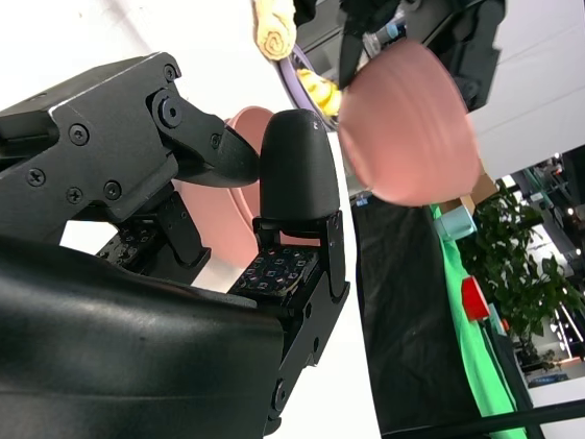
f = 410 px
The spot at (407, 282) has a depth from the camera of 0.93 m.
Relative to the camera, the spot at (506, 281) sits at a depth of 3.17 m.
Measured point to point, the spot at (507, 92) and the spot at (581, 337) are 3.82 m apart.
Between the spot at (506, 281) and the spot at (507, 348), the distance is 2.22 m.
